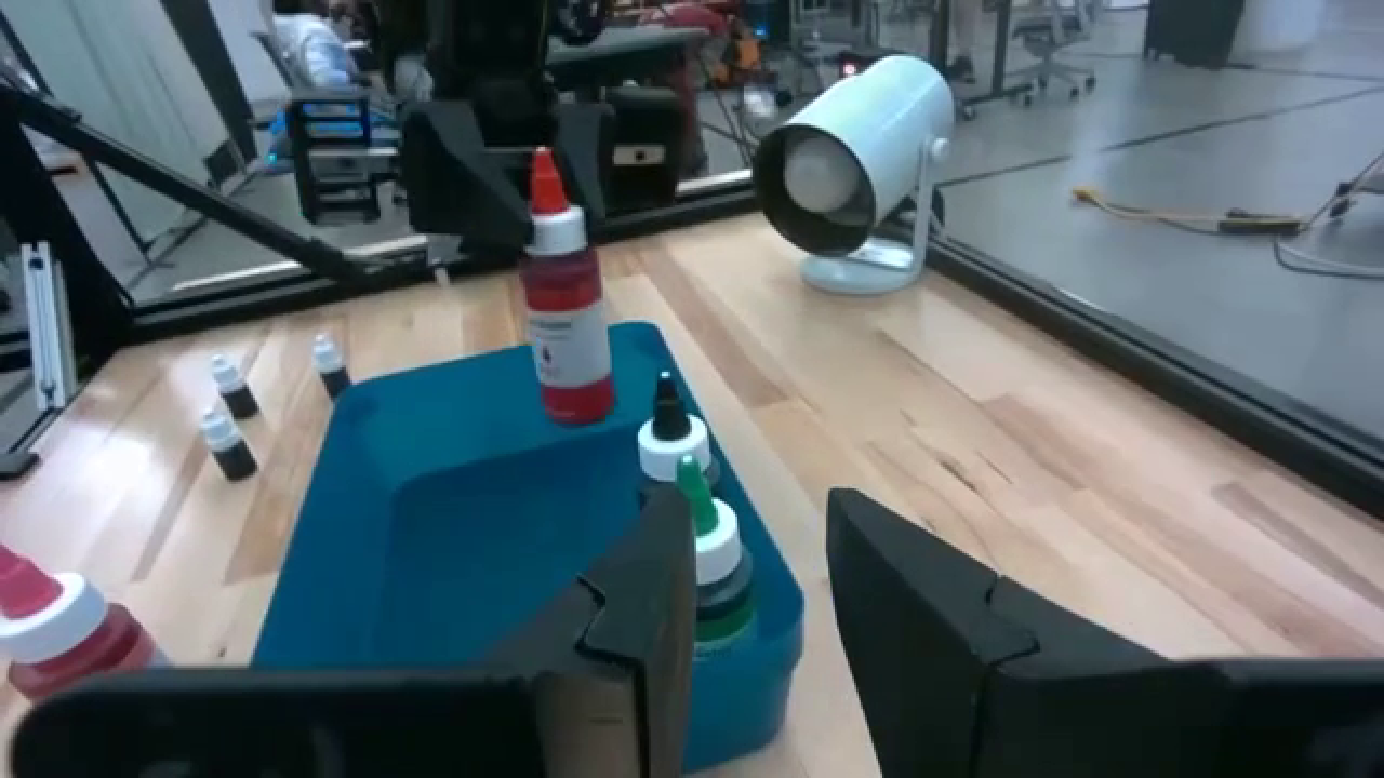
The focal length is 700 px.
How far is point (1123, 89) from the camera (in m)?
4.242
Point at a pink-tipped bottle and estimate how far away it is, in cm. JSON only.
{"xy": [74, 636], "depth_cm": 23.1}
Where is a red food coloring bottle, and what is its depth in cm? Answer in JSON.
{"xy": [559, 269], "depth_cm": 28.8}
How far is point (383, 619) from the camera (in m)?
0.341
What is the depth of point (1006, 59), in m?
4.338
